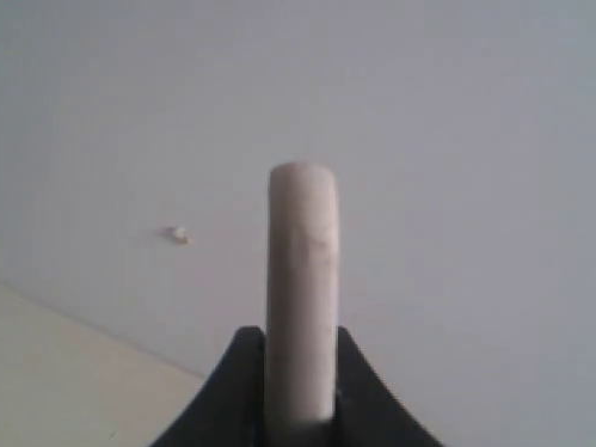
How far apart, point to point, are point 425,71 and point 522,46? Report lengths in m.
roughly 0.073 metres
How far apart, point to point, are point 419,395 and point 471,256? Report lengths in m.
roughly 0.135 metres
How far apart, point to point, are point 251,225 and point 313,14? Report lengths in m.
roughly 0.185 metres
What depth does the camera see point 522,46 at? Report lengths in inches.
roughly 17.9 inches
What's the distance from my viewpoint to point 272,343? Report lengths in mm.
roughly 89 millimetres
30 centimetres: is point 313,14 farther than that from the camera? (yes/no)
yes
